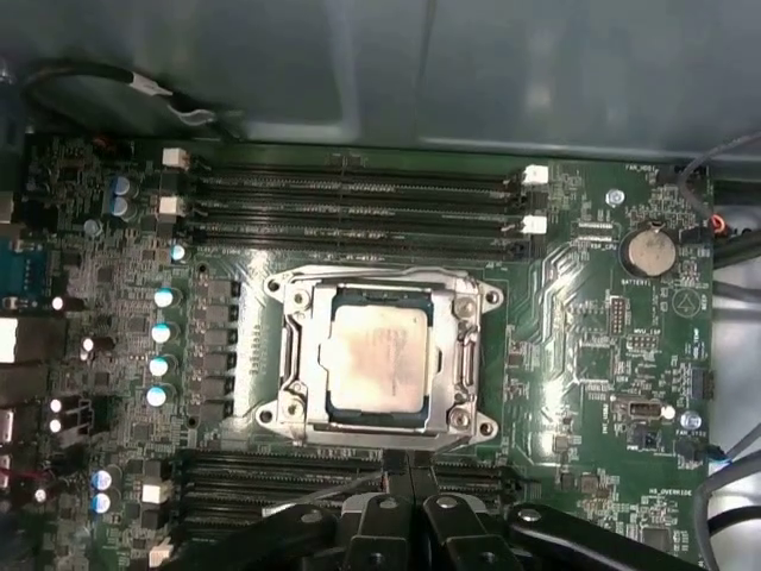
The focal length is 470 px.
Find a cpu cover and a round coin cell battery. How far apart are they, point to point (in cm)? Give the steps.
Cpu cover: pixel (466, 358), depth ≈ 19.6 cm
Round coin cell battery: pixel (651, 250), depth ≈ 19.8 cm
Difference across the image ≈ 9.1 cm
Depth difference = 19.8 - 19.6 = 0.2 cm
Distance = √(difference across the image² + depth difference²) = √(9.1² + 0.2²) = 9.1 cm
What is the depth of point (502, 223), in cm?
20.0
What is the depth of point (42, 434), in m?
0.201
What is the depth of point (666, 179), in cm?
20.5
